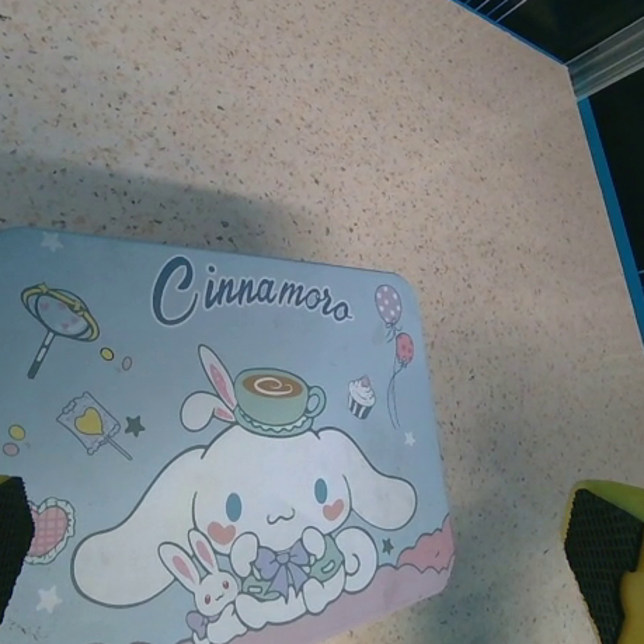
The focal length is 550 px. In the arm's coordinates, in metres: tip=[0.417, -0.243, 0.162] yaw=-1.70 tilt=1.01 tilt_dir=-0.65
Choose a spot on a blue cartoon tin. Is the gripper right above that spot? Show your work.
Blue cartoon tin: pixel (211, 418)
Where the gripper would land: (126, 505)
Gap right in the image ≈ 0.023 m
Gap up in the image ≈ 0.026 m
Image right, in the arm's axes = (cos(yaw), sin(yaw)) = (cos(-1.70), sin(-1.70)) = (-0.129, -0.992)
Image up, in the arm's axes = (-sin(yaw), cos(yaw)) = (0.992, -0.129)
Move = gap right × image right + gap up × image up = 0.023 × (-0.129, -0.992) + 0.026 × (0.992, -0.129) = (0.023, -0.026) m
Goal = tip + move = (0.417, -0.243) + (0.023, -0.026) = (0.440, -0.269) m
Distance to move = √(0.023² + (-0.026)²) = 0.035 m
Lined up (within 0.02 m)? 0.035 ≥ 0.02, so no
